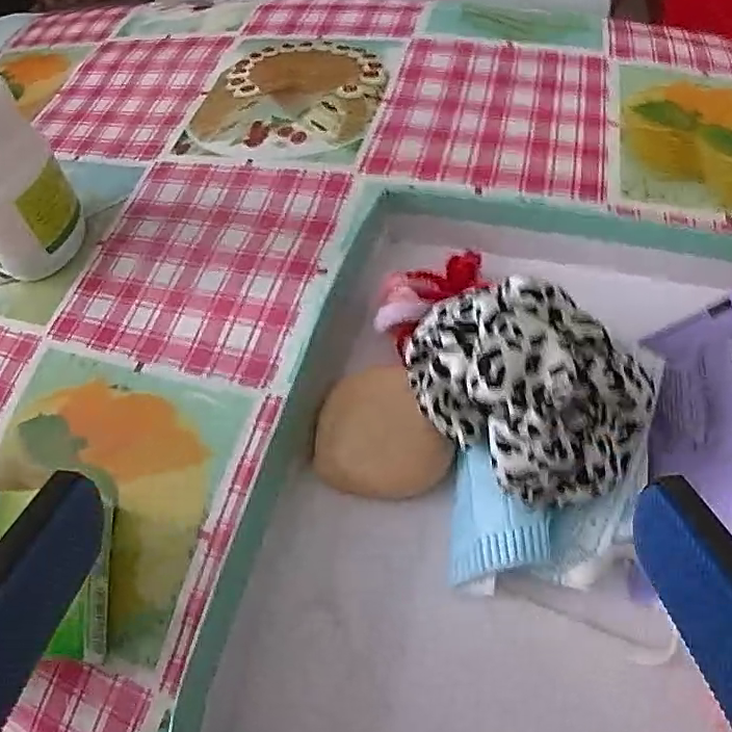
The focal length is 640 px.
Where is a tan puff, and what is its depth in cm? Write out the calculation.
Pixel: (376, 449)
Edges: (335, 383), (408, 499)
Apparent span = √((408 − 335)² + (499 − 383)²) = 137 px
Actual span ≈ 4.9 cm
Distance = focal length × actual span ÷ apparent span = 640 × 4.9 ÷ 137 = 22.9 cm
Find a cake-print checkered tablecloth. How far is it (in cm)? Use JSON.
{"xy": [486, 118], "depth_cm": 33.4}
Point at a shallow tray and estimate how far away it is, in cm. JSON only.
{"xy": [455, 709], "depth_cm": 16.7}
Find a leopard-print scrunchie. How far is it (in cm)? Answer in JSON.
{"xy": [533, 388], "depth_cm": 17.4}
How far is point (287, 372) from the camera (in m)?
0.257
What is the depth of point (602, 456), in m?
0.176
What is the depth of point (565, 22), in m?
0.379
